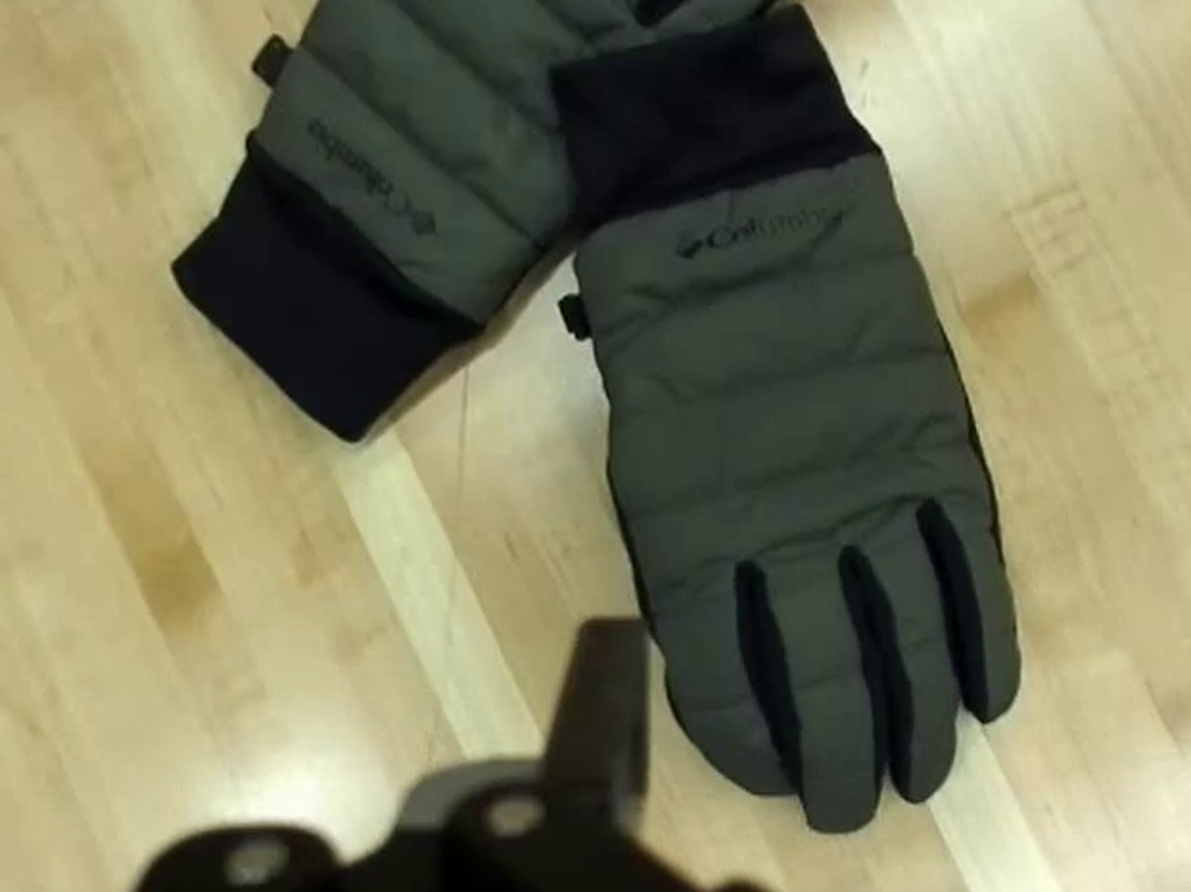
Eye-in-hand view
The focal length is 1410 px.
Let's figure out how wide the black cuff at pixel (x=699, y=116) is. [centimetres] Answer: 5 centimetres
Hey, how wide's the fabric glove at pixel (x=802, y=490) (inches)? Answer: 4 inches
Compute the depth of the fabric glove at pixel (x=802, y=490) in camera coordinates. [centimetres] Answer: 41 centimetres
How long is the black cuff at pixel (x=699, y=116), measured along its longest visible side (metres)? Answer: 0.09 metres
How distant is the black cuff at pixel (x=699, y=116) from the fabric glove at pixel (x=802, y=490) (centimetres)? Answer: 12 centimetres
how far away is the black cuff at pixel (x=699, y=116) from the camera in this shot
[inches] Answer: 17 inches
